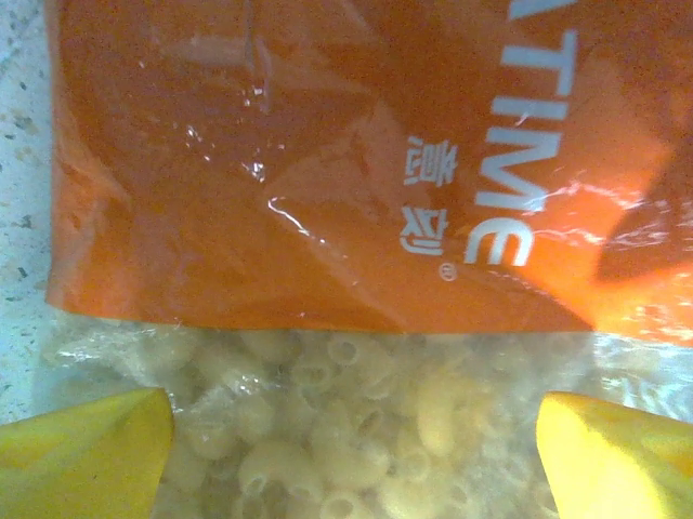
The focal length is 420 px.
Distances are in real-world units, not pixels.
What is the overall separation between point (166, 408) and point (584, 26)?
0.397ft

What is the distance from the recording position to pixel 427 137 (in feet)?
0.300

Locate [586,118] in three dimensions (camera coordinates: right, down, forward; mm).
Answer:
(52, -30, 90)

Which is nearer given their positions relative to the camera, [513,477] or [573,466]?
[573,466]

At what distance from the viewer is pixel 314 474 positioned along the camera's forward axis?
0.323 ft

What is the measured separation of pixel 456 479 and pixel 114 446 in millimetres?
80

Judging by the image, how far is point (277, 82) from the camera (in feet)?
0.287

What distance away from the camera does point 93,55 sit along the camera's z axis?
0.086 m

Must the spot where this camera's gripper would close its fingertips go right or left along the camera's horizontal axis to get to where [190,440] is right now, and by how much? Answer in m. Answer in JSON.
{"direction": "left", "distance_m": 0.037}

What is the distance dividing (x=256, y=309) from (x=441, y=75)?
6.4 cm

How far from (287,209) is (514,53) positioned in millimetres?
57

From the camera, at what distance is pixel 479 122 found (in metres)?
0.090

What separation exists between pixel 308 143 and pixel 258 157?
0.011 meters

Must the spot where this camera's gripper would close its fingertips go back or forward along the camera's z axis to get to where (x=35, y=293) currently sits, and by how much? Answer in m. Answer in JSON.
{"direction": "forward", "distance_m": 0.023}

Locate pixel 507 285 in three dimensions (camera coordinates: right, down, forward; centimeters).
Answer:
(3.9, 0.7, 10.2)

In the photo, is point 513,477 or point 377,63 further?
point 513,477

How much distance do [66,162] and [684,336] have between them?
0.509 ft

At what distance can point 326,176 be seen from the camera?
0.299 feet

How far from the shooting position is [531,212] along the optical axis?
9.6 centimetres

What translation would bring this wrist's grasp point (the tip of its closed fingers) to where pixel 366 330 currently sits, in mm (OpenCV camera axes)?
(3, -17, 7)

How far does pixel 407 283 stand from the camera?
0.319 ft

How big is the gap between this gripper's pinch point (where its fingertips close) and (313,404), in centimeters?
1.1

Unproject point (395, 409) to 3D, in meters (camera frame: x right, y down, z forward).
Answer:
(0.012, 0.036, 0.102)

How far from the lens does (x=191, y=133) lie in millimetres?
88
